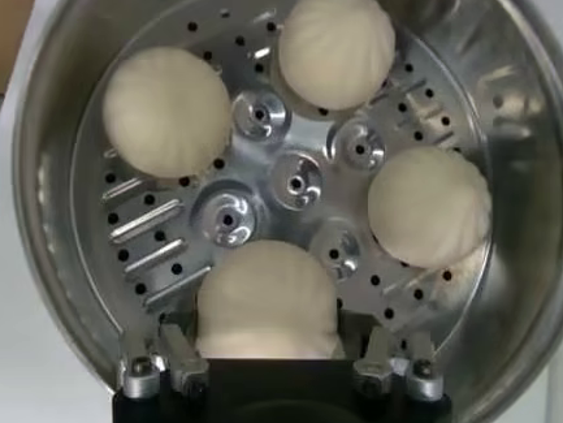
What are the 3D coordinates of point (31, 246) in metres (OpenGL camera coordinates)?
(-0.106, -0.015, -0.175)

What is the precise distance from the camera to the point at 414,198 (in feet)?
0.856

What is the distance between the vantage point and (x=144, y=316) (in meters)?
0.239

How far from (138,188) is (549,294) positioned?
0.228 meters

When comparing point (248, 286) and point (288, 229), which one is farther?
point (288, 229)

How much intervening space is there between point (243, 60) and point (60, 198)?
0.143m

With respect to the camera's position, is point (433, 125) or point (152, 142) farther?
point (433, 125)

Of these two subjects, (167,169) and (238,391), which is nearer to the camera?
(238,391)

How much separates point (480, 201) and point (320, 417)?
0.174 metres

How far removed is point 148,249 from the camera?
24.4cm

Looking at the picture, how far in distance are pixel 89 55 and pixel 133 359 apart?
165 mm

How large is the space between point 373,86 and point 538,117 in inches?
3.62

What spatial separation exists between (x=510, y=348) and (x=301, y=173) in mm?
148

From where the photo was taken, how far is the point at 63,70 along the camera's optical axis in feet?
0.659

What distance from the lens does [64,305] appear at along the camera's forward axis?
0.584 ft

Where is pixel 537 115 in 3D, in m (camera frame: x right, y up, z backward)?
(0.141, 0.053, -0.249)

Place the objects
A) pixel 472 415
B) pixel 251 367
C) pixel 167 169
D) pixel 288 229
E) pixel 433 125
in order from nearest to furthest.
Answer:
pixel 251 367
pixel 472 415
pixel 167 169
pixel 288 229
pixel 433 125

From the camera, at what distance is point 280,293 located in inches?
8.97

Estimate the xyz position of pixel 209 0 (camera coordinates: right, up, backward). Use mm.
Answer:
(-47, 136, -278)

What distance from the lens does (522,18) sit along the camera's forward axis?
0.247 metres

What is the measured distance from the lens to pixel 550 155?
0.245 metres

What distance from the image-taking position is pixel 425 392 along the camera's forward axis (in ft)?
0.485

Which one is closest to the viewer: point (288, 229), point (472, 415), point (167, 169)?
point (472, 415)
